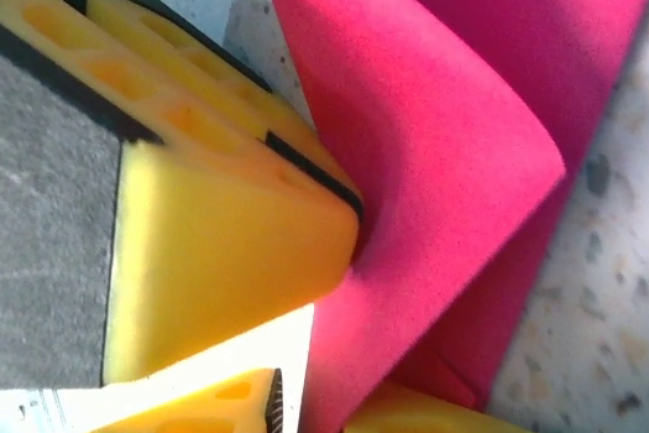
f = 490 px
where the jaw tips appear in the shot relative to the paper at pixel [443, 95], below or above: Below.
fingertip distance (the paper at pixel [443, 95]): 0.06 m.
